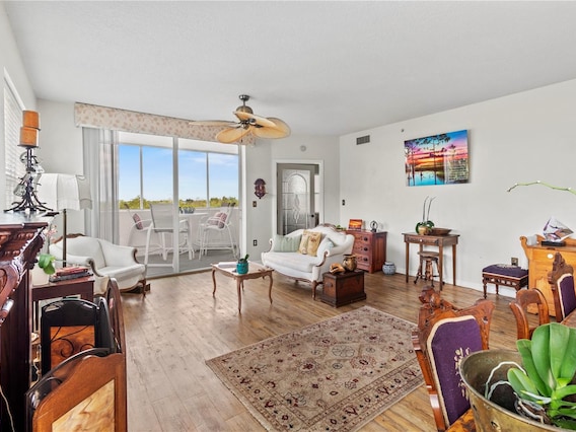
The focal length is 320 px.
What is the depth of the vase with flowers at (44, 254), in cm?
179.7
